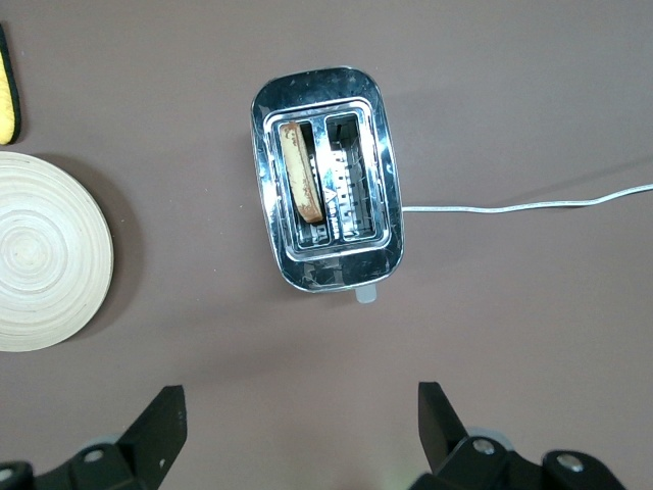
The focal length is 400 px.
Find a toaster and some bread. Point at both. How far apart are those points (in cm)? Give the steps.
Toaster: pixel (328, 180), depth ≈ 44.2 cm
Bread: pixel (302, 186), depth ≈ 42.2 cm
Offset in the image plane ≈ 2.9 cm
Depth offset = 44.2 - 42.2 = 2.0 cm
Straight-line distance = √(offset in the image plane² + depth offset²) = √(2.9² + 2.0²) = 3.5 cm
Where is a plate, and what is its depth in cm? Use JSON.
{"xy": [46, 262], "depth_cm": 61.8}
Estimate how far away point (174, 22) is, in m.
0.598
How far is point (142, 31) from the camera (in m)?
0.599
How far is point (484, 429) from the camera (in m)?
0.645
